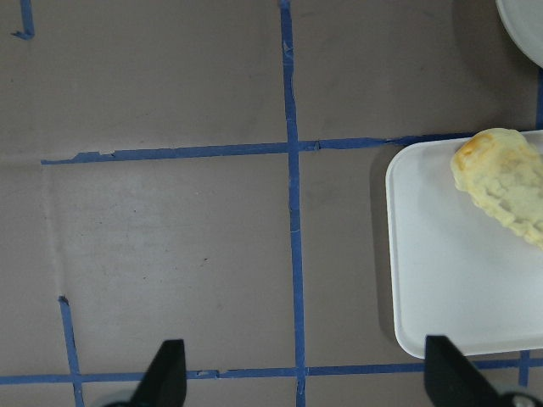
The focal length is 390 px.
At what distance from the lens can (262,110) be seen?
14.86 inches

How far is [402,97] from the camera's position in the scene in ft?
1.22

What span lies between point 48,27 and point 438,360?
421mm

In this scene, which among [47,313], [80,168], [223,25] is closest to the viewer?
[223,25]

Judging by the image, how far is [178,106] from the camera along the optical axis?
37.8 centimetres

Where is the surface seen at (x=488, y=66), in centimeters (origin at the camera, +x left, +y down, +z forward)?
(-19.8, -12.6, 36.6)

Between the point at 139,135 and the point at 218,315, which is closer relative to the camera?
the point at 139,135

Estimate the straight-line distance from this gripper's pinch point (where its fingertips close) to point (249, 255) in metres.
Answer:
0.24

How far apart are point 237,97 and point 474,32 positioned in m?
0.23

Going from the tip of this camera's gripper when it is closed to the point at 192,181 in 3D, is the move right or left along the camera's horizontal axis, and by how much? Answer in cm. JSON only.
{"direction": "left", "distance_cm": 9.5}

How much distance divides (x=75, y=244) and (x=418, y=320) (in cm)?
36.3

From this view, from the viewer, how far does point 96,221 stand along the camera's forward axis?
0.40 m

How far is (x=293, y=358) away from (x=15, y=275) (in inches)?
12.07

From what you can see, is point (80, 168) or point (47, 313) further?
point (47, 313)

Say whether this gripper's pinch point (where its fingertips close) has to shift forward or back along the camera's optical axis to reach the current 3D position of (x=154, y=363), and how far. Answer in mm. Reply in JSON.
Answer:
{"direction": "back", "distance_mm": 34}

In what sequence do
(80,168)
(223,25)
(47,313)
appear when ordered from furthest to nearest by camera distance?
1. (47,313)
2. (80,168)
3. (223,25)

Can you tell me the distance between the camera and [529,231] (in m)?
0.35

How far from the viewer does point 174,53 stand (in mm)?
371

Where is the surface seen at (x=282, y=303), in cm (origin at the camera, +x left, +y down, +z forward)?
(-0.6, 10.8, 41.0)

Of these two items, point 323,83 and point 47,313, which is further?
point 47,313

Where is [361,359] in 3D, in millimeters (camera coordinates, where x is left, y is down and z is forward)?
(-90, 170, 418)

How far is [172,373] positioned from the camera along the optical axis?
5.02 inches

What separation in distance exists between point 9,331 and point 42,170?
0.598 ft

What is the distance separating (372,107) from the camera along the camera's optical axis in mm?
375

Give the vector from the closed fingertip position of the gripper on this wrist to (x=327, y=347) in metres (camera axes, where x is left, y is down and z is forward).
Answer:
(-0.043, 0.096, 0.257)

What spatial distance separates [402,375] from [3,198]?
454 mm

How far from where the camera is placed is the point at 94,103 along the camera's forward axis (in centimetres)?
37.9
